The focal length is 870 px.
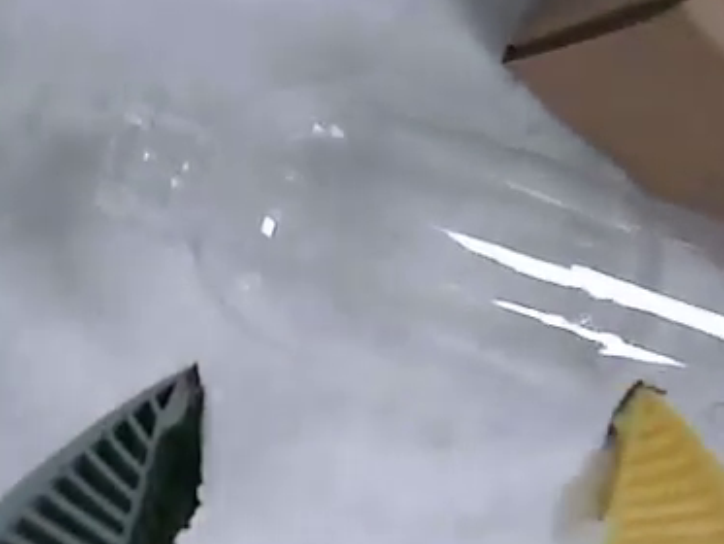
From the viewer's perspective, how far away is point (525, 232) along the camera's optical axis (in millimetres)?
170

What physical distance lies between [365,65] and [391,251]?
34 millimetres

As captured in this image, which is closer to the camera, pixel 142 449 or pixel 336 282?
pixel 142 449

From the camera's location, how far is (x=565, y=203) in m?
0.172

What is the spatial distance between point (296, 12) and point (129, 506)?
0.094 m

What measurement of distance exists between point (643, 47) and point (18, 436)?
0.118 m

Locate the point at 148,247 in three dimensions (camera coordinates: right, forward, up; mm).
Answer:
(-38, 152, 4)

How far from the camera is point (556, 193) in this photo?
0.171 metres

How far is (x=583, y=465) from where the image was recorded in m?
0.175

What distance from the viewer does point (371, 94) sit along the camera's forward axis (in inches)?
6.34

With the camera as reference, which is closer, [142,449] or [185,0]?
[142,449]

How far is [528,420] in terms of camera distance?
0.171 metres

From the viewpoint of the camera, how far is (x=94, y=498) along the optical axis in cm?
10.1

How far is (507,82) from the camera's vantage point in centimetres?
16.8

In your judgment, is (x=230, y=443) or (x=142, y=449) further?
(x=230, y=443)

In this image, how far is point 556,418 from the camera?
6.80 inches

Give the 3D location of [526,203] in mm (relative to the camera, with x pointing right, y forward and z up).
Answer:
(31, 170, 13)

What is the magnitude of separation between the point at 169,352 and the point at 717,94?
0.096m

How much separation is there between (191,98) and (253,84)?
1.1cm

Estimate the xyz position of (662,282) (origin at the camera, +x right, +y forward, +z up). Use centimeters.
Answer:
(5.8, 17.7, -0.2)

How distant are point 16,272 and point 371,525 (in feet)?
0.260
